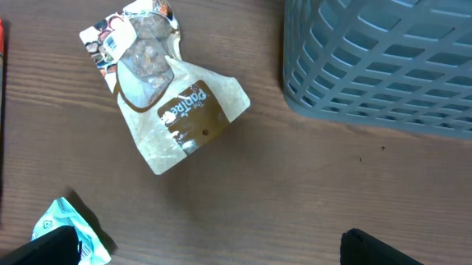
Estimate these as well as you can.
How far forward must the end effector still travel before its fingertips draw even with the brown-and-white snack packet in millimeters? 236 millimetres
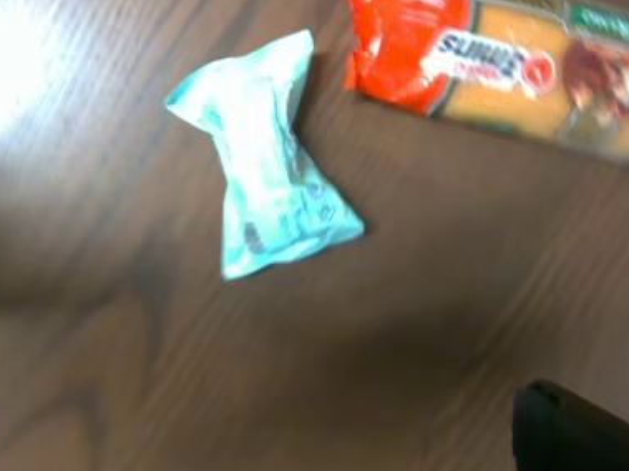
How far forward must the end effector still travel before its fingertips draw even with the teal wrapper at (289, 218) in millimeters? 191 millimetres
